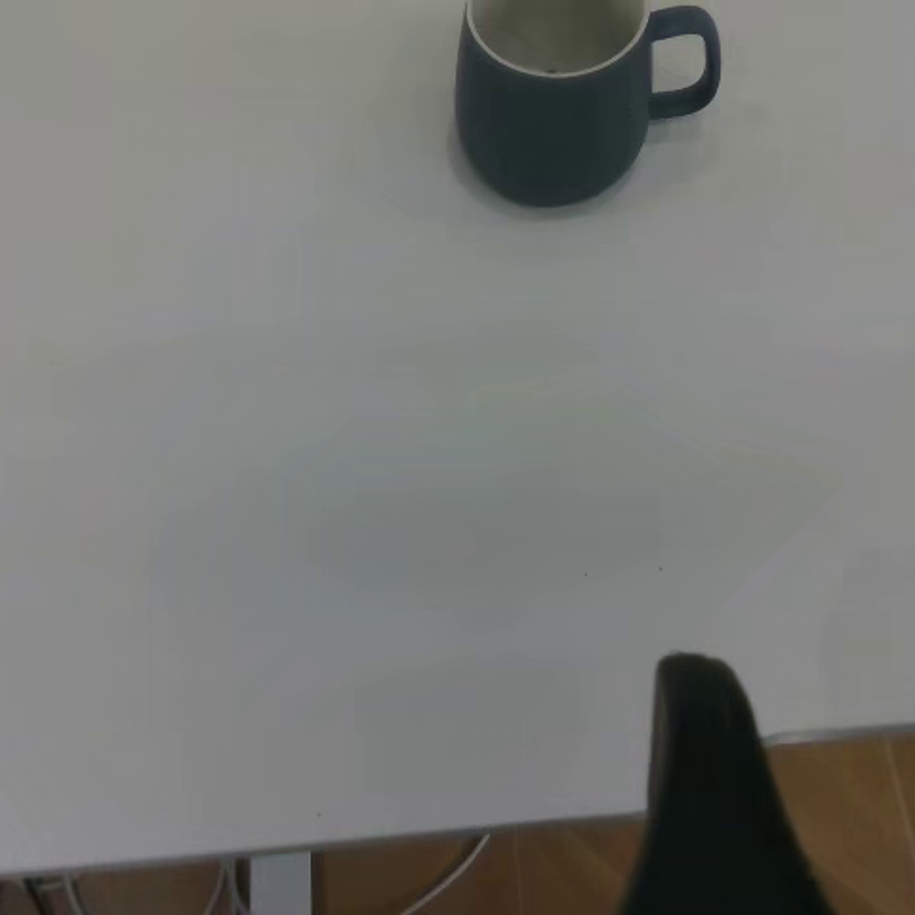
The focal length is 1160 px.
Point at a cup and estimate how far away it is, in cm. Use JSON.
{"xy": [555, 100], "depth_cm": 49.1}
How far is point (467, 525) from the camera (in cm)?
49.1
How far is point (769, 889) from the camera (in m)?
0.083
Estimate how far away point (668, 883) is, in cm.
8.3
